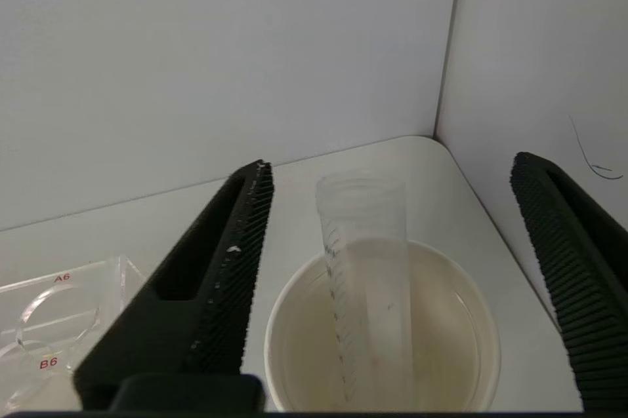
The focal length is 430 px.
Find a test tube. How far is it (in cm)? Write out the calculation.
Position in the image: (369, 272)
Endpoints: (331, 293), (408, 288)
Apparent size = sqrt((408 - 331)**2 + (293 - 288)**2) = 77 px
True size ~ 2.9 cm
Distance from the camera = focal length * true size / apparent size = 430 * 2.9 / 77 = 16.2 cm
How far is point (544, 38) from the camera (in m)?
0.18
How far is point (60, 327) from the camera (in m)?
0.18
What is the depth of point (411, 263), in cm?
16.4
